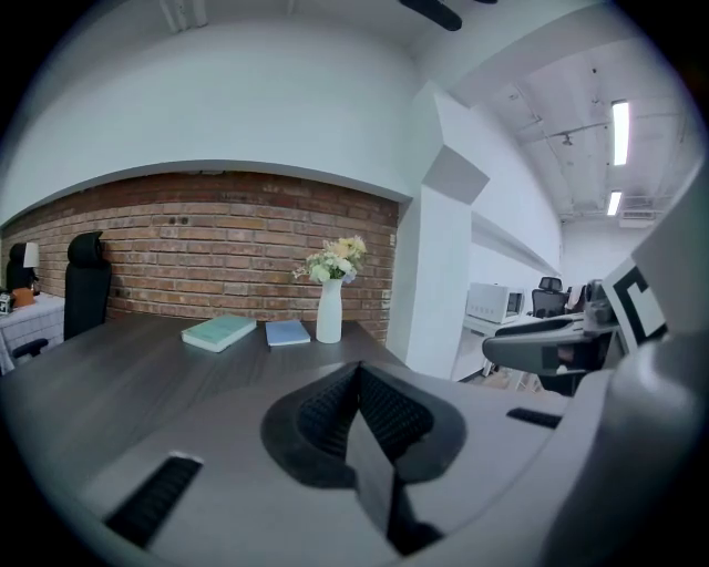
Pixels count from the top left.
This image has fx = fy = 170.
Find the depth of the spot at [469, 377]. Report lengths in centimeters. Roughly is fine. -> Estimated at 134 centimeters.
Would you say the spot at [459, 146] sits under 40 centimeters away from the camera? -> no
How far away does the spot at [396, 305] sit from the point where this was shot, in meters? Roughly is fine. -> The spot at [396, 305] sits about 0.88 meters away.
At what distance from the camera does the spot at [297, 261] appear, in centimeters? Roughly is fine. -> 73 centimeters, roughly.
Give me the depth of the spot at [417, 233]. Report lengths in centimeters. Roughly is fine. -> 74 centimeters from the camera.
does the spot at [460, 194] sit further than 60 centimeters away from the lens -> yes
